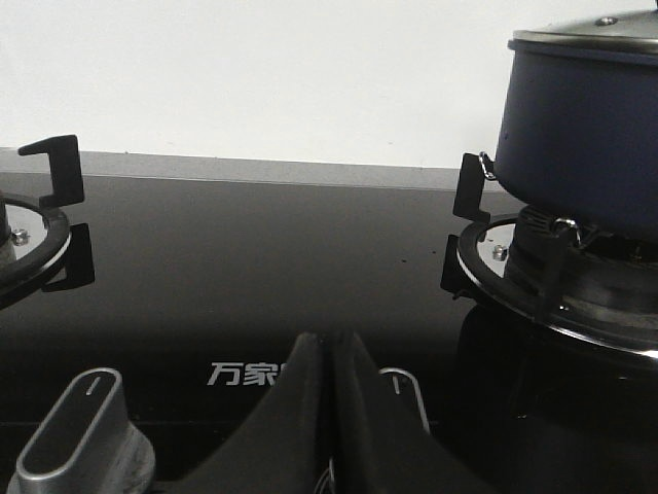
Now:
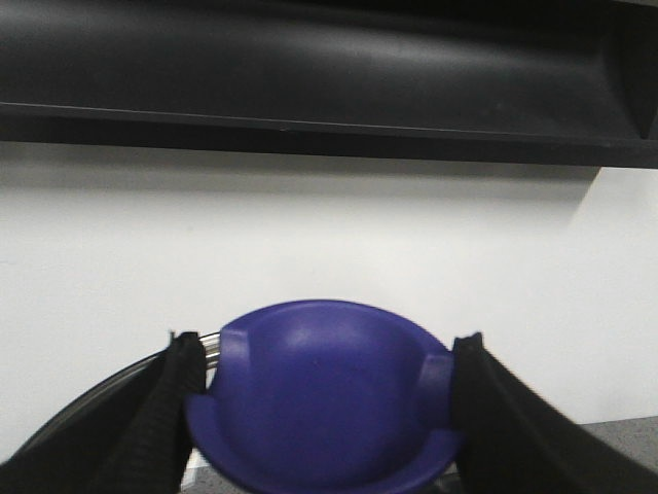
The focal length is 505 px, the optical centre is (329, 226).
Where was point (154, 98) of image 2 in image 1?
out of view
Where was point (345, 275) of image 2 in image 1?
out of view
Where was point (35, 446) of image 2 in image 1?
on the gripper
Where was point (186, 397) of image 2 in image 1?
on the gripper
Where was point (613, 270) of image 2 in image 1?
out of view
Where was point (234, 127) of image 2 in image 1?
out of view
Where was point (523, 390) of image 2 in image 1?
on the gripper
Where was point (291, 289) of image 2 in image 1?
out of view
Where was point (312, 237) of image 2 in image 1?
out of view
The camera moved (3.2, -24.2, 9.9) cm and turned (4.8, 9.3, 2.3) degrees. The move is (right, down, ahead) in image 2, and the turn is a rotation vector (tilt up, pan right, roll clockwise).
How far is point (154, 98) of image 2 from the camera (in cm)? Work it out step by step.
Same point in image 1: out of view, so can't triangulate
Estimated depth: about 31.8 cm
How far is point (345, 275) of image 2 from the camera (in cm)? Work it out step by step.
Same point in image 1: out of view, so can't triangulate
Estimated depth: about 43.9 cm
